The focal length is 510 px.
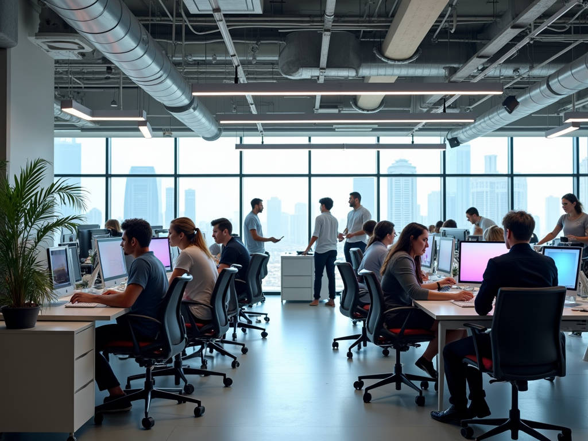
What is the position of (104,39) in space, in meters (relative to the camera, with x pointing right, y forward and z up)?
(-1.52, 4.09, 1.45)

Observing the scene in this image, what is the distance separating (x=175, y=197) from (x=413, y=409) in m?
7.99

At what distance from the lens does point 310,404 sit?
12.6 feet

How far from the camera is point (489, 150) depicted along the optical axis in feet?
36.0

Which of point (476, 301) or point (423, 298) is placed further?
point (423, 298)

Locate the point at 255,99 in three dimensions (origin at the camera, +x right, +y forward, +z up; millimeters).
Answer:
(-771, 10141, 2404)

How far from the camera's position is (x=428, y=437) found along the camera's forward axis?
3.20 meters

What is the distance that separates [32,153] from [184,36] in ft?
7.52

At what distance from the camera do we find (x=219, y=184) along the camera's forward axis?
1066 centimetres

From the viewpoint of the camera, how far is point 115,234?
7234mm

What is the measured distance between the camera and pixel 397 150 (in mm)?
10172

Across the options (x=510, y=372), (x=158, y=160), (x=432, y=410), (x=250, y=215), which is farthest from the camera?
(x=158, y=160)

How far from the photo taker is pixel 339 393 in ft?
13.4

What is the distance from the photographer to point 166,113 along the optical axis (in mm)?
9914

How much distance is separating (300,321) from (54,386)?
14.2ft

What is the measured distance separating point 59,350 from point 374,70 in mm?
4954

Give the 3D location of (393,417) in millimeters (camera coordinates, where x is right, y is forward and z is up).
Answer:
(689, 3547, -1372)

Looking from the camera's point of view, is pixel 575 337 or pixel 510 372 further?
pixel 575 337

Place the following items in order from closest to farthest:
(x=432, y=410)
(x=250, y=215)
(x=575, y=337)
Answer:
(x=432, y=410) → (x=575, y=337) → (x=250, y=215)

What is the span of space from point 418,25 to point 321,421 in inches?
148

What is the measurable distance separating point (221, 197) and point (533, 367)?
8333 mm

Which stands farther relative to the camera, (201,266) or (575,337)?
(575,337)

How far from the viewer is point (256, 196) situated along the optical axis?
10.6 m
